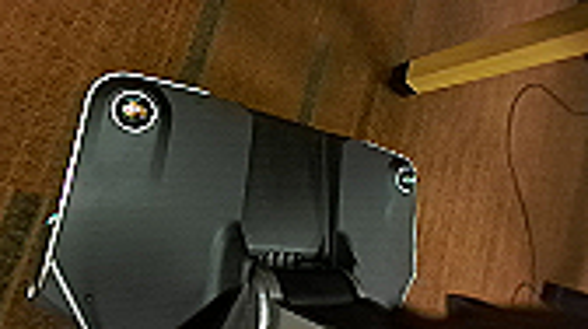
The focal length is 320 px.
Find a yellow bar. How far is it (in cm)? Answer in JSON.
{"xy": [547, 40], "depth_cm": 72.0}
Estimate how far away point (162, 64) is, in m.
0.70
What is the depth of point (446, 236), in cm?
126.2
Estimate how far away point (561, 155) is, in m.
1.83
